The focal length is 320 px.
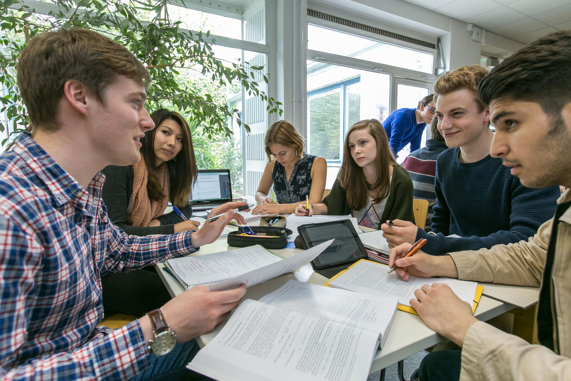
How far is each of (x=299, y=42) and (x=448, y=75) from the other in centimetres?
253

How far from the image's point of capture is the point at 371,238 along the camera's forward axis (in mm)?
1332

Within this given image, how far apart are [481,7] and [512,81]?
16.0 feet

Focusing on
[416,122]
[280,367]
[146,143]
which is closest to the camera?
[280,367]

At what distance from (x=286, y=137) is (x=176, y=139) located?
3.24ft

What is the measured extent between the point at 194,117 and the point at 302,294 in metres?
1.57

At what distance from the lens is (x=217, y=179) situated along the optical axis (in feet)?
8.82

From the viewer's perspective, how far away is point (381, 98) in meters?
4.84

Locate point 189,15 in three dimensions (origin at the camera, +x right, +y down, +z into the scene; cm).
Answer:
(-101, -185, 333)

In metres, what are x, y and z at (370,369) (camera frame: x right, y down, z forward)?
(0.14, 0.30, 0.54)

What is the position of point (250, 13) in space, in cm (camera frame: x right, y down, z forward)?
(-41, -205, 367)

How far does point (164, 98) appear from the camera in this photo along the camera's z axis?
6.16ft

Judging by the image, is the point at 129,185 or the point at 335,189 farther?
the point at 335,189

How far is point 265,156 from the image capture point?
3.63m

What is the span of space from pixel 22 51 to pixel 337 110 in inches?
158

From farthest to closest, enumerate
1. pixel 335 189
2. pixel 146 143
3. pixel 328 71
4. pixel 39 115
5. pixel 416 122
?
pixel 328 71 → pixel 416 122 → pixel 335 189 → pixel 146 143 → pixel 39 115

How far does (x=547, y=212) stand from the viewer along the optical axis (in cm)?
108

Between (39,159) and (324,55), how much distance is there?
3880 millimetres

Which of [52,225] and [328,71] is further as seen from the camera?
[328,71]

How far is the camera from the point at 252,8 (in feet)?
11.8

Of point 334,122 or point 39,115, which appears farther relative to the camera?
point 334,122

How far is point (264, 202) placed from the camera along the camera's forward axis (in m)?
2.29

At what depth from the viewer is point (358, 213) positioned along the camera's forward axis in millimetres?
2057
